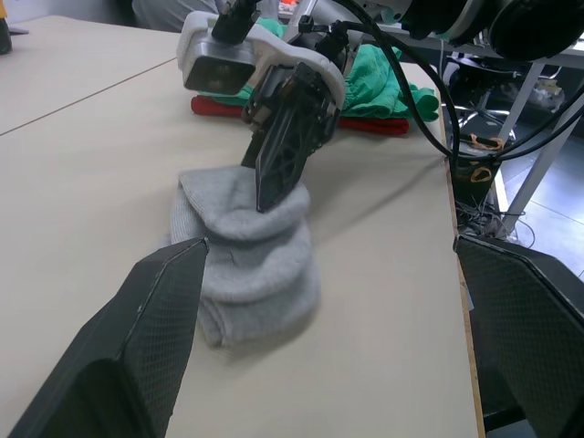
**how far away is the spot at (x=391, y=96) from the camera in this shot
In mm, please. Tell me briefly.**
The z-distance from the camera to the spot at (x=391, y=96) is 366 millimeters.

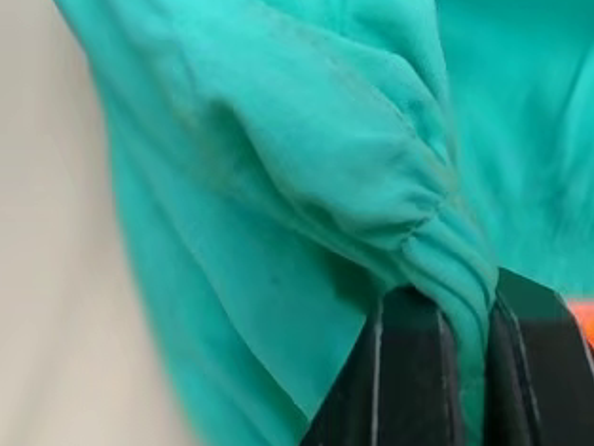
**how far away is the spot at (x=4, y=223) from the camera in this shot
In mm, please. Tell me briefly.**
The z-distance from the camera to the spot at (x=4, y=223) is 239 millimeters.

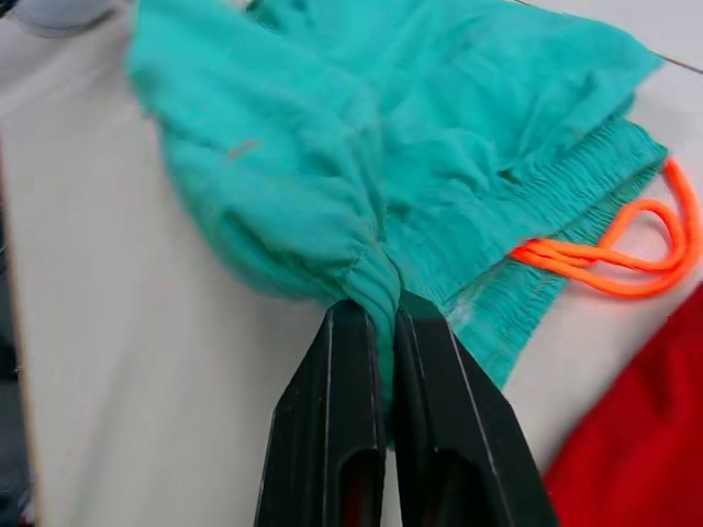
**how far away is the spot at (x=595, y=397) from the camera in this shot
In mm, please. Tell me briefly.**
The z-distance from the camera to the spot at (x=595, y=397) is 147 millimeters.

